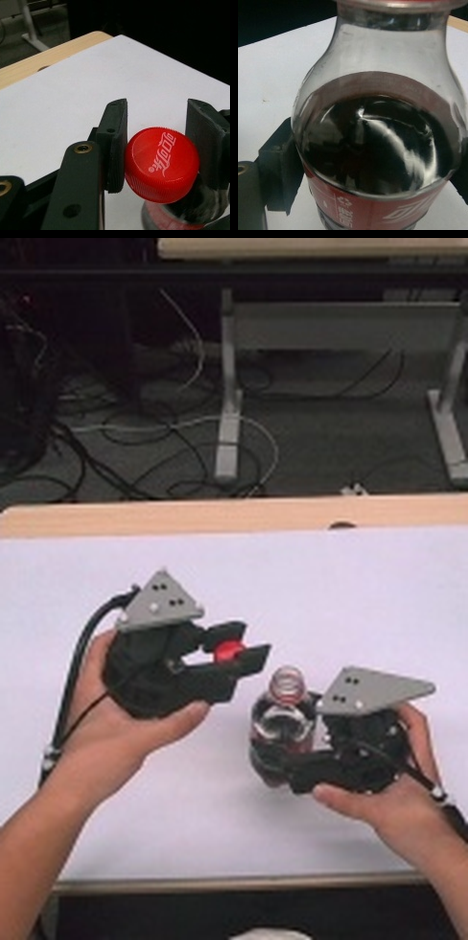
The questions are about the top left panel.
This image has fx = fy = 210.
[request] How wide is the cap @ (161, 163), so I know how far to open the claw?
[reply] 2.9 centimeters
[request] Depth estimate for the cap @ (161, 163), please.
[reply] 8.2 centimeters
